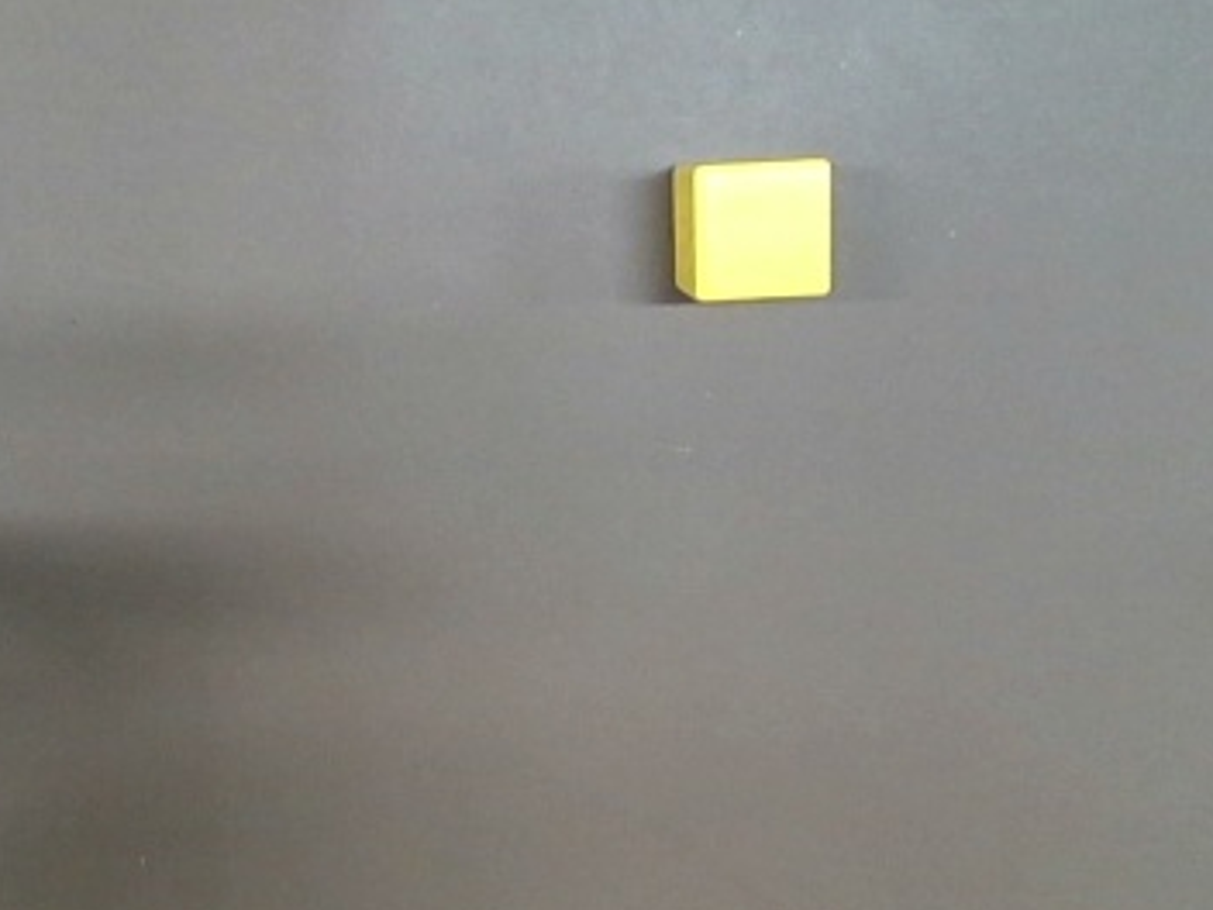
Operator: How wide do my fingers need to spread to hold the block? Use centimeters. Digits only.
Robot: 5.9
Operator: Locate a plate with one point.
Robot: no plate in this image
